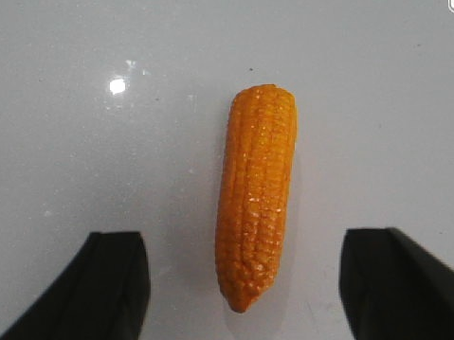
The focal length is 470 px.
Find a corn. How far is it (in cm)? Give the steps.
Location: (262, 124)
Edge pixels: (239, 312), (267, 84)
Size in the image = √((267 - 239)² + (312 - 84)²) = 230 px
Actual size ≈ 13.4 cm
Distance from the camera = focal length · actual size / size in the image = 470 · 13.4 / 230 = 27.4 cm
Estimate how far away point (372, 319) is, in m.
0.091
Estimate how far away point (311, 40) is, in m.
0.360
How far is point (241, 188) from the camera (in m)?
0.260
